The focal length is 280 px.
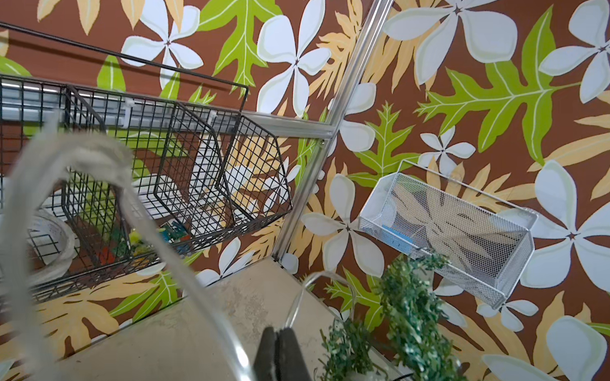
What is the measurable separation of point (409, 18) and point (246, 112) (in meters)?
0.437

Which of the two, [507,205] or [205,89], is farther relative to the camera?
[507,205]

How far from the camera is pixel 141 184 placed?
379 millimetres

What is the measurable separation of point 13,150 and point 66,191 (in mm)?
69

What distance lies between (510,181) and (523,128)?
0.093 meters

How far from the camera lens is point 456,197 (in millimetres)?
625

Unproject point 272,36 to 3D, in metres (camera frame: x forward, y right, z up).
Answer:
(0.441, -0.053, 0.231)

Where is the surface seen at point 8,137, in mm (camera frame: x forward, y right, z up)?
(235, -278, 46)

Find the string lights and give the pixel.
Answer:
(82, 152)

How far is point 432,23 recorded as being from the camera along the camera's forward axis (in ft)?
2.025

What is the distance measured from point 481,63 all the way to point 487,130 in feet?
0.406

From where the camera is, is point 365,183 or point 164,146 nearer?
point 164,146

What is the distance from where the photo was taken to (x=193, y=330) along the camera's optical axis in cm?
53.0

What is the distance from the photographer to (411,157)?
0.668 metres

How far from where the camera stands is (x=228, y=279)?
0.683 m

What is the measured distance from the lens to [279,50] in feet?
1.547

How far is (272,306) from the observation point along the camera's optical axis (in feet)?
2.204

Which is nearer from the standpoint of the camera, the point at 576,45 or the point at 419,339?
the point at 419,339
